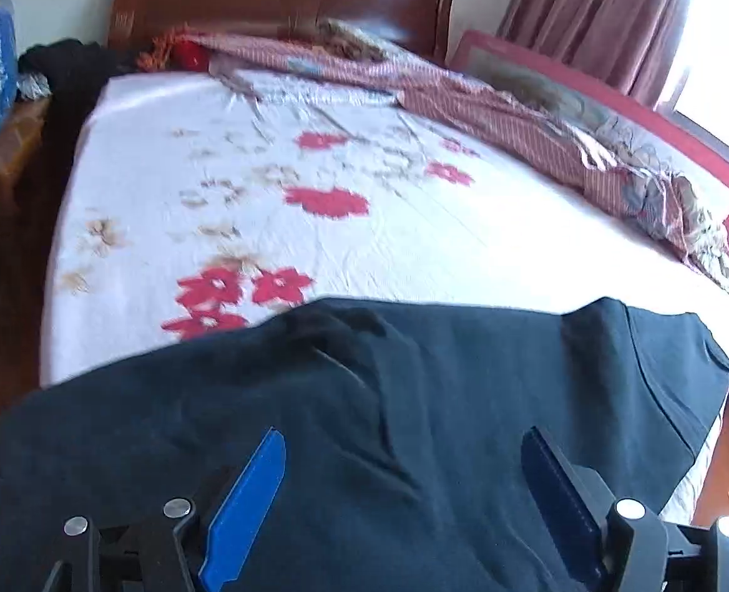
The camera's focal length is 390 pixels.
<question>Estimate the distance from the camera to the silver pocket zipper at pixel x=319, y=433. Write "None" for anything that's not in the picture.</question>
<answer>None</answer>
<question>Check whether the distance from the camera to the bed at pixel x=276, y=179 is below 89 centimeters. Answer yes or no. Write "None" for anything that's not in the picture.</question>
<answer>yes</answer>
